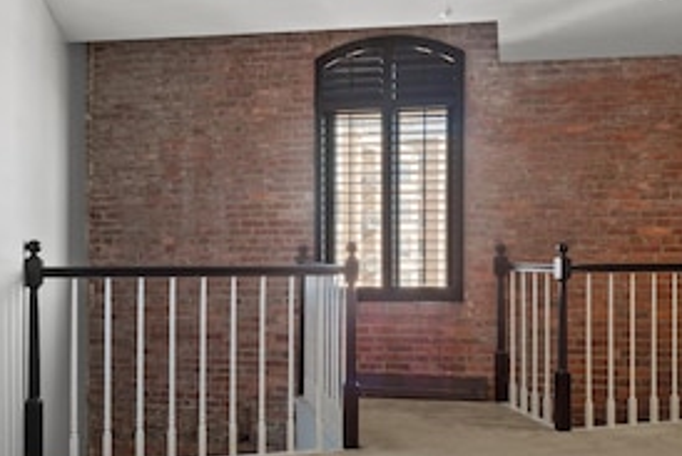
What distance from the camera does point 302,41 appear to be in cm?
520

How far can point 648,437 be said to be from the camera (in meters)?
3.66

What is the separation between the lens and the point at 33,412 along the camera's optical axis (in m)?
3.21

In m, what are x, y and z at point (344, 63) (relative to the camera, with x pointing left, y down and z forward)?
(-0.06, -1.26, 5.25)

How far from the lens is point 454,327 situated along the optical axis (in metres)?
4.95

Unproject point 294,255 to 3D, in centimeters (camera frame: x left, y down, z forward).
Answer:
(32, 22, 510)

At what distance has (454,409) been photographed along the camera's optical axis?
14.6 feet

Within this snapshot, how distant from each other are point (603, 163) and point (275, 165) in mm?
2438

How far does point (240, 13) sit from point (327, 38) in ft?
3.65

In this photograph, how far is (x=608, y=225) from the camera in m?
4.79

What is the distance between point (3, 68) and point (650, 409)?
4144 mm

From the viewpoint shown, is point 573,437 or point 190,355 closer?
point 573,437

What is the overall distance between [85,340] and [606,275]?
383 centimetres

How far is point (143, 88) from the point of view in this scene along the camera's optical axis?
5232mm

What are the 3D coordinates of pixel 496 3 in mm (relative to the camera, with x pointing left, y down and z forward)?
(-916, -1282, 3868)

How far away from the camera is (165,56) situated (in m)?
5.24

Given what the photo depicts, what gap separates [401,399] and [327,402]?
3.94ft

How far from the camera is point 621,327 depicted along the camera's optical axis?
4679 millimetres

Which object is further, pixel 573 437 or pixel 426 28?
pixel 426 28

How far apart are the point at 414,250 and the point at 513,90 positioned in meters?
1.40

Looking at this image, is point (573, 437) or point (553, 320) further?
point (553, 320)
